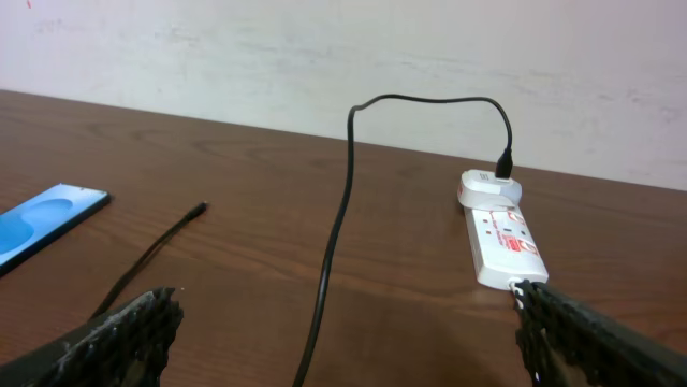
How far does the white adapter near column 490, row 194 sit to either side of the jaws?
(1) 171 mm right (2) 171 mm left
1
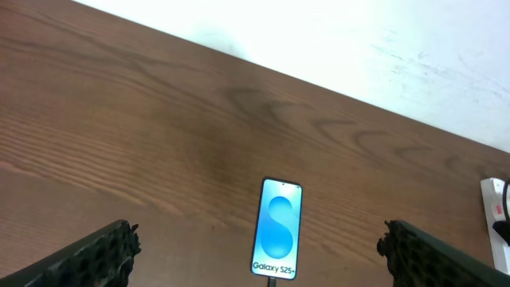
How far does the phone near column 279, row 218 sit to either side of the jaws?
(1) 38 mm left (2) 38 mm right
2
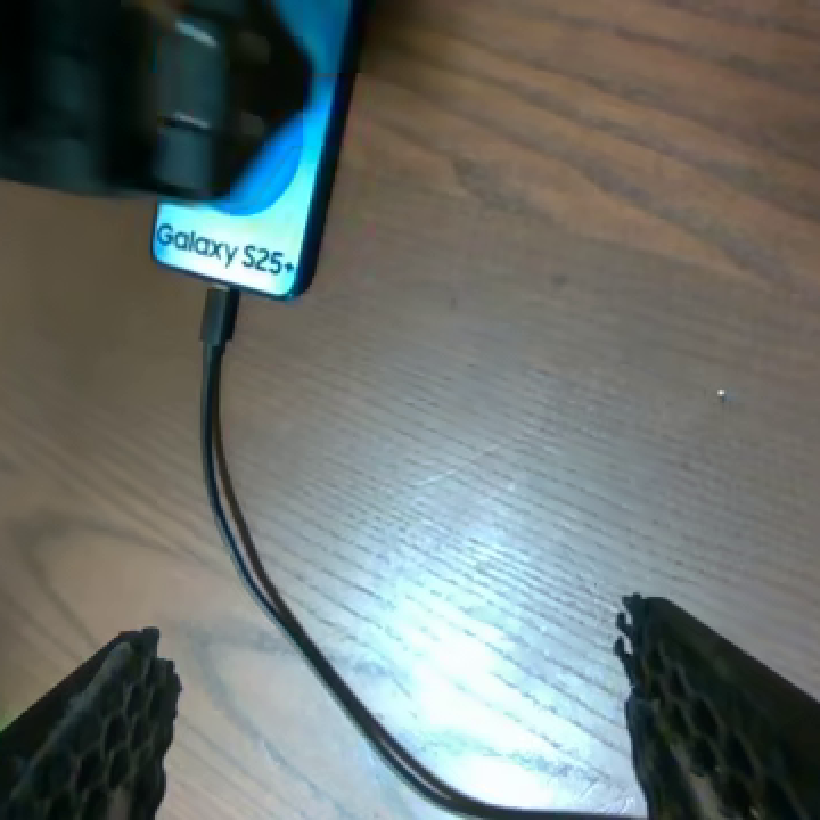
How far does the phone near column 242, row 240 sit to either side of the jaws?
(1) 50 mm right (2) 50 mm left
2
